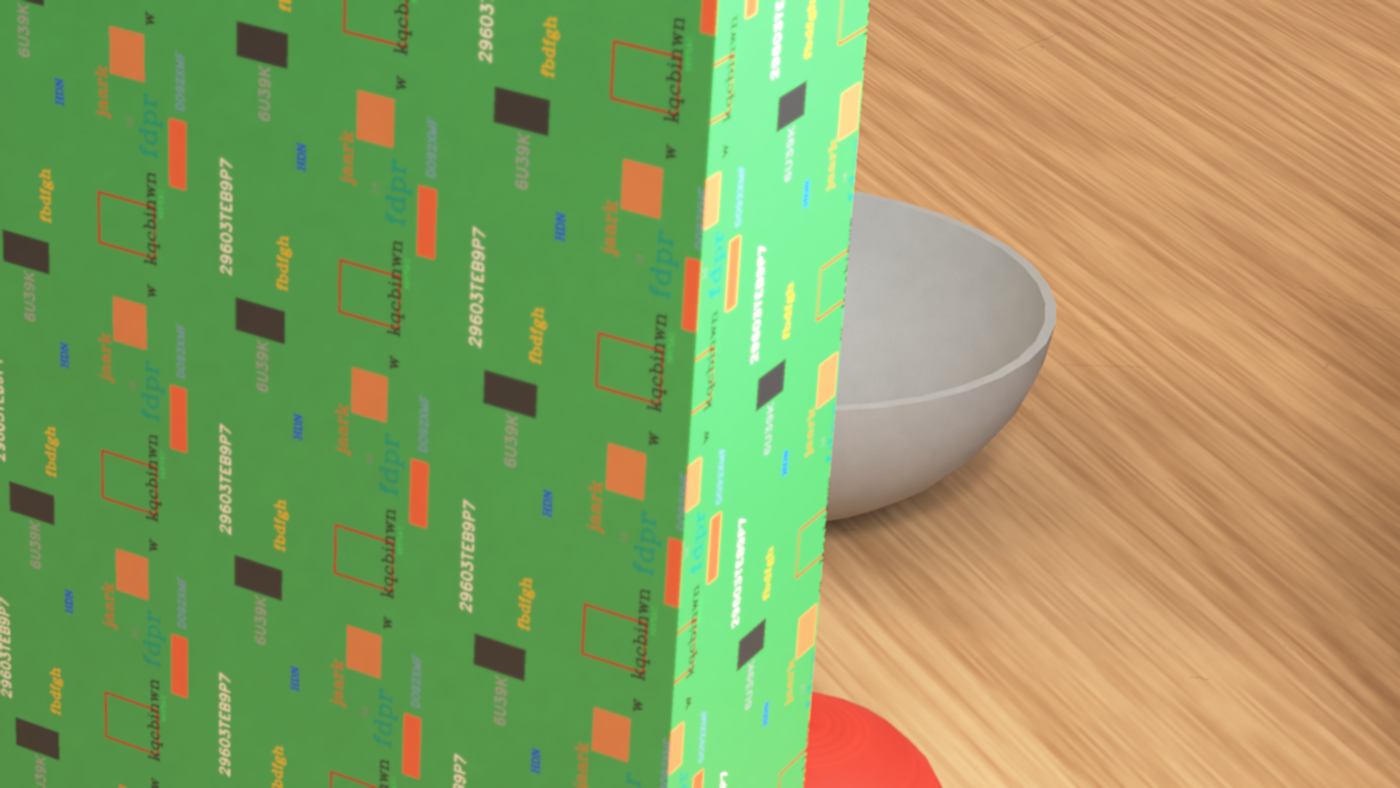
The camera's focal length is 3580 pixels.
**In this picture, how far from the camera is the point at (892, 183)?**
118.9 centimetres

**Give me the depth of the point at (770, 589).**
63.1 centimetres

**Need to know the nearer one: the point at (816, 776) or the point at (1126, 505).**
the point at (816, 776)

